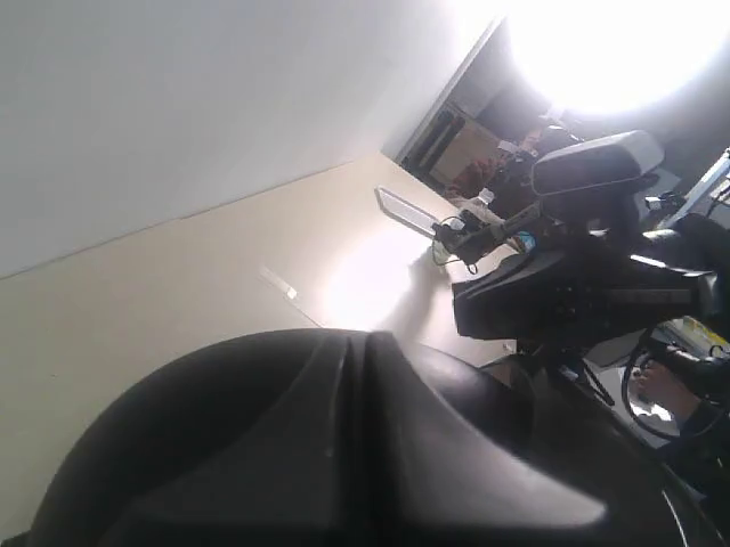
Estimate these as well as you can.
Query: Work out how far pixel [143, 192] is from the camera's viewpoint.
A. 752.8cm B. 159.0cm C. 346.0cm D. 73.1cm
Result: D
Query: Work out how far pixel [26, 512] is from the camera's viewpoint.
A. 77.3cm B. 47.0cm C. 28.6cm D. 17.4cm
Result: B
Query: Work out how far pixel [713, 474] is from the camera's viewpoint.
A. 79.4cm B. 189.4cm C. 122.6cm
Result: C
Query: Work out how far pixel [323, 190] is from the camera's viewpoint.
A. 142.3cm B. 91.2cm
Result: A
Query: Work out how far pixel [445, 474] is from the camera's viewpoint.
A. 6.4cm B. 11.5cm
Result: A
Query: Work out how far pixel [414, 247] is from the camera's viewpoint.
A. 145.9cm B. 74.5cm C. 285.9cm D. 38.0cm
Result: A
